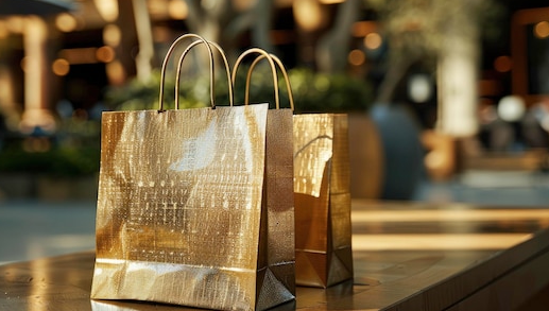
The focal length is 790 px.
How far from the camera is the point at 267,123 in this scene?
1013 millimetres

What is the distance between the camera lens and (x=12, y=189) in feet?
28.7

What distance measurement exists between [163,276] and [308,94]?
450 centimetres

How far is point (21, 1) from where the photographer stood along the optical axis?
30.0ft

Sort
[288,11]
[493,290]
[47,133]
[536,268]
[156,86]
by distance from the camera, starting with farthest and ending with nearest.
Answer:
[288,11] → [47,133] → [156,86] → [536,268] → [493,290]

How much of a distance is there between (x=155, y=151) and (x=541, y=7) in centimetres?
1837

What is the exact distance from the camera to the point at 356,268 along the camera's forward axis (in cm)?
138

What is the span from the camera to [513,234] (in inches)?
67.2

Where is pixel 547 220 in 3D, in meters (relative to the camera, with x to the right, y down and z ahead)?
(0.67, 0.16, 1.96)

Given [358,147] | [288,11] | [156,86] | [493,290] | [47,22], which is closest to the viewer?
[493,290]

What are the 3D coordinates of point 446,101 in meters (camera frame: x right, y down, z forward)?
(3.25, -1.02, 15.11)

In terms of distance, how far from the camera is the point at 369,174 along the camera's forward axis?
16.2 feet

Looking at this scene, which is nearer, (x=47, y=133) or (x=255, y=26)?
(x=255, y=26)

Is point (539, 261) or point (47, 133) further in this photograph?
point (47, 133)

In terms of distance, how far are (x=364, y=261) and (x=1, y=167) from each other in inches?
317

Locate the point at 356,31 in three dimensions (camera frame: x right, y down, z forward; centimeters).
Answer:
(193, -293, 1881)

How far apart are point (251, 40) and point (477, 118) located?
23.0 feet

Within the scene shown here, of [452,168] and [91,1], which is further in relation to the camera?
[91,1]

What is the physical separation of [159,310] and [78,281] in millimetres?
289

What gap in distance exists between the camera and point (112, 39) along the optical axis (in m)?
17.8

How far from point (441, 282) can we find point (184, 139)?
0.43 meters

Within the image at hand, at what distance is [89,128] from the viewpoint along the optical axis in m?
9.79

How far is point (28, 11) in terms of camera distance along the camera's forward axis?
9.29 meters
